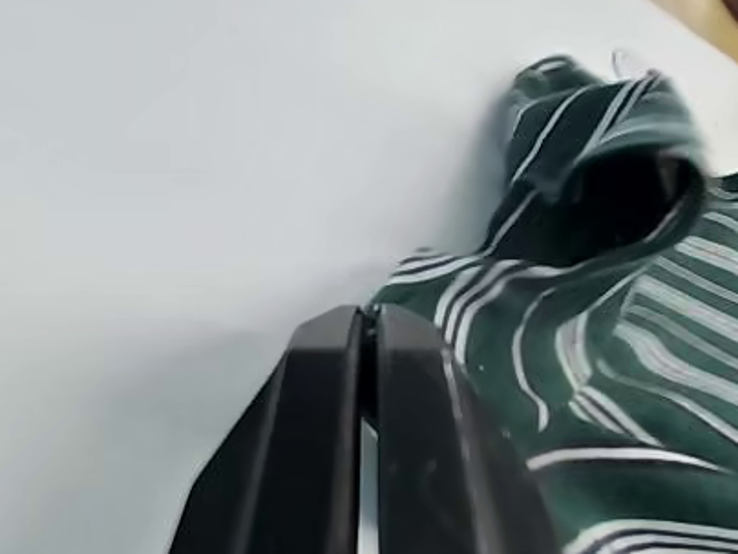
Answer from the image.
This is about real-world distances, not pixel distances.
distance from the spot at pixel (707, 277) to the spot at pixel (570, 306)? A rough figure will do.
I get 9 cm.
distance from the spot at pixel (229, 456) to the spot at pixel (486, 311)? A rough figure will do.
I get 8 cm.
distance from the spot at pixel (640, 441) to the spot at pixel (404, 328)? A rough figure will do.
I get 10 cm.
Please verify whether the lens is less than 5.4 cm from the spot at pixel (486, 311). (Y/N)
N.
Which object, the spot at pixel (550, 196) or the spot at pixel (707, 277), has more distance to the camera?
I think the spot at pixel (707, 277).
Figure out whether the spot at pixel (570, 306) or the spot at pixel (404, 328) is nearer the camera.
The closer one is the spot at pixel (404, 328).
Less than 10 cm from the camera: is that where the spot at pixel (229, 456) is? (Y/N)
Y.
